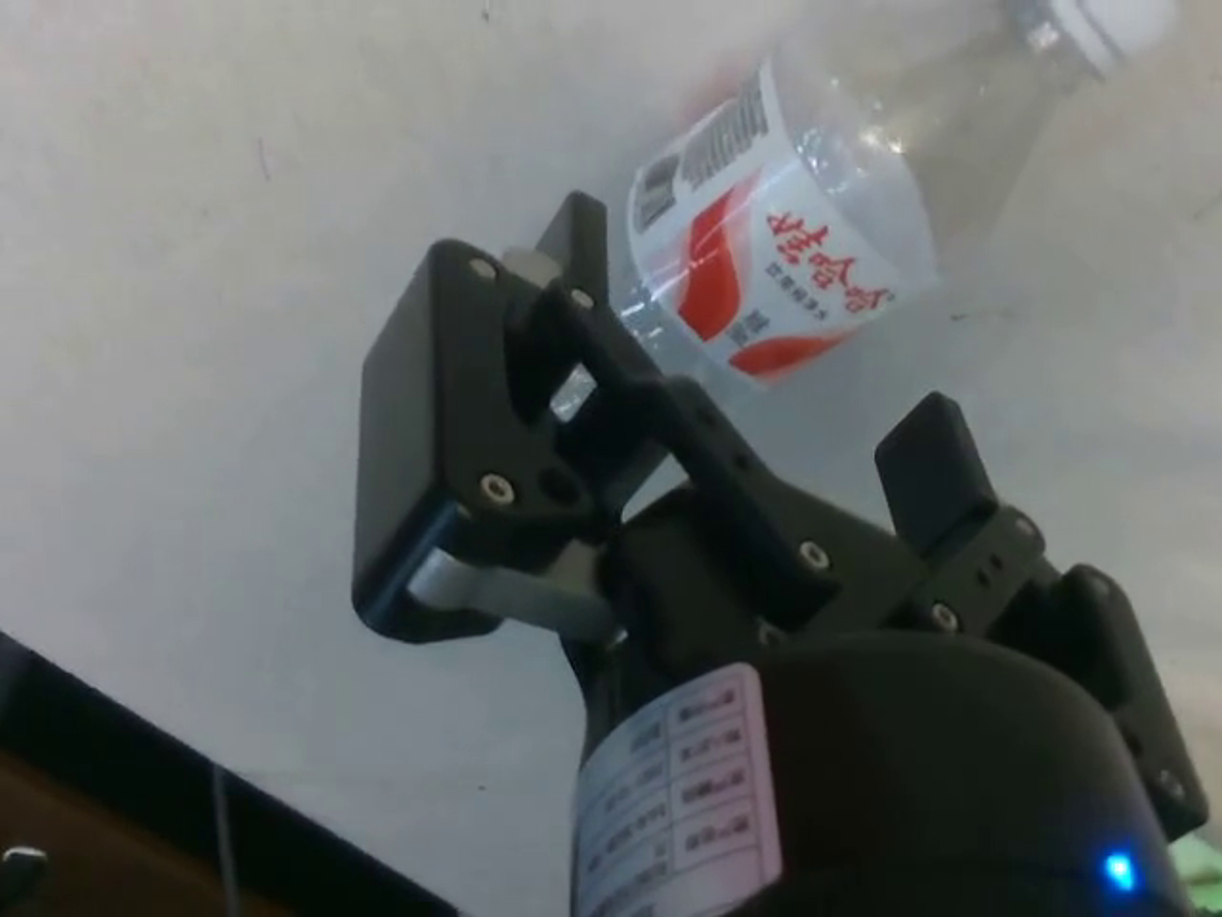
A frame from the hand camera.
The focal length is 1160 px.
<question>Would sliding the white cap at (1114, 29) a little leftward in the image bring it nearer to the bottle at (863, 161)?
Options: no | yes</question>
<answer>yes</answer>
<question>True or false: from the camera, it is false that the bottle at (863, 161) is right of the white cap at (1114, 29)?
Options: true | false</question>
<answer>true</answer>
